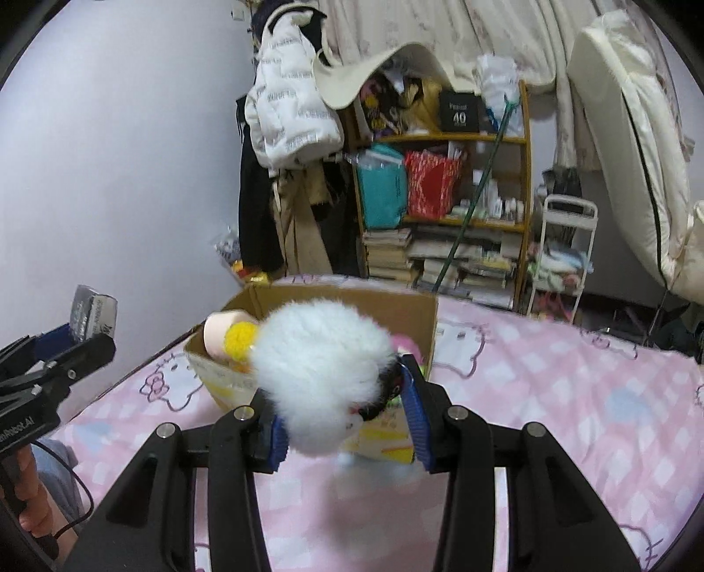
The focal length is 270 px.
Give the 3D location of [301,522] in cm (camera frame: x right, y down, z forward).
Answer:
(-4.5, 21.1, 17.8)

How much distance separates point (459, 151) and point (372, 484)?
100.9 centimetres

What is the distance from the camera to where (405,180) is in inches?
37.86

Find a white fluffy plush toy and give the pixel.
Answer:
(321, 378)

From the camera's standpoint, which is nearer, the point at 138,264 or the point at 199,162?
the point at 138,264

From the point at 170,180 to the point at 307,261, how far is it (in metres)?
0.748

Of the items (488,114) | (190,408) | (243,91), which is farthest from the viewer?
(243,91)

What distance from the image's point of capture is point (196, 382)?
1.156 feet

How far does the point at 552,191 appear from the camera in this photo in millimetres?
627

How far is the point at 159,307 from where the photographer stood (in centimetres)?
100.4

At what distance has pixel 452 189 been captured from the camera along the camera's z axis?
0.925 m

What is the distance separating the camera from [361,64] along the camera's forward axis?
76.1 centimetres

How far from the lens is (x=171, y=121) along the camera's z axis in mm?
824

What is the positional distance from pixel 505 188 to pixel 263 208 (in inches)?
40.42

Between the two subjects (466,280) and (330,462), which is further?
(466,280)

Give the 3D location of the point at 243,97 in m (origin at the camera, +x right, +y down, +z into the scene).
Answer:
(-0.448, -0.818, 0.861)

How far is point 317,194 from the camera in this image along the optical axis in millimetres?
1113

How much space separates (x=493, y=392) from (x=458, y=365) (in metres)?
0.063
